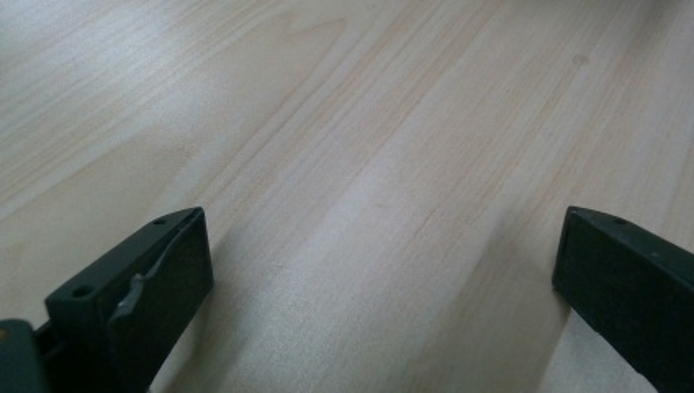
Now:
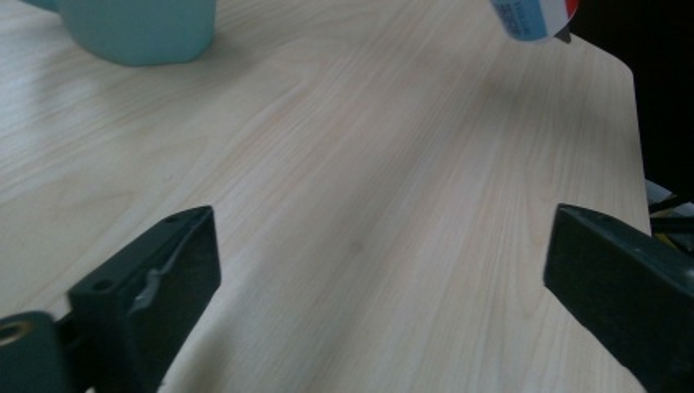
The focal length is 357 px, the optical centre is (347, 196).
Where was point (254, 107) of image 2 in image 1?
out of view
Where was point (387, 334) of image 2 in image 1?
[634, 138]
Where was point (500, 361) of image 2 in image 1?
out of view
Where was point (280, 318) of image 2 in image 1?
[509, 120]
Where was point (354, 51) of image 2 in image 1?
out of view
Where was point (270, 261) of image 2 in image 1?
[488, 71]
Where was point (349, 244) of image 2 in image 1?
[572, 56]
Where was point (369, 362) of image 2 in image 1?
[617, 162]
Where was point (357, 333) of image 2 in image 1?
[598, 136]
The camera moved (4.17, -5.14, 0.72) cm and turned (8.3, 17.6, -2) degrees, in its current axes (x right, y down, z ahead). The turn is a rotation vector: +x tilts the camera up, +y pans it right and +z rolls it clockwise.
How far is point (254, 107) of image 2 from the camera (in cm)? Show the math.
Same point in image 1: out of view, so can't triangulate
Depth by eye ≈ 18.9 cm
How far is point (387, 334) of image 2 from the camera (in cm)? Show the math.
Same point in image 1: (634, 138)
Lens distortion: small
Without the rotation = (634, 138) rotated by (-8.3, -17.6, 2) degrees = (484, 202)
Disparity in y = 202 - 334 = -132 px
Pixels from centre = 202 - 196 = 6 px
Depth = (focal length · move down - pixels from centre · move ahead) / disparity = (357 · (-5.14) - 6 · 0.72) / (-132) = (-1834.98 - 4.32) / (-132) = -1839.3 / (-132) = 13.9 cm
